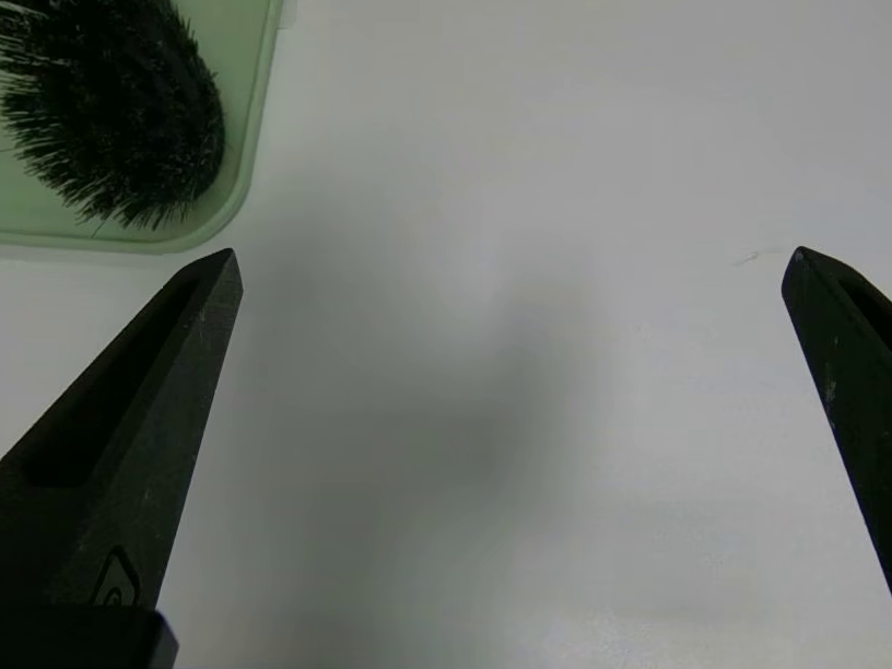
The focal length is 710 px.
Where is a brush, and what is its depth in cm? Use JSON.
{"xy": [109, 96], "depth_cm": 22.1}
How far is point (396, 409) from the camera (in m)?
0.260
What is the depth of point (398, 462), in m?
0.255
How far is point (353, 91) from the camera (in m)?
0.296
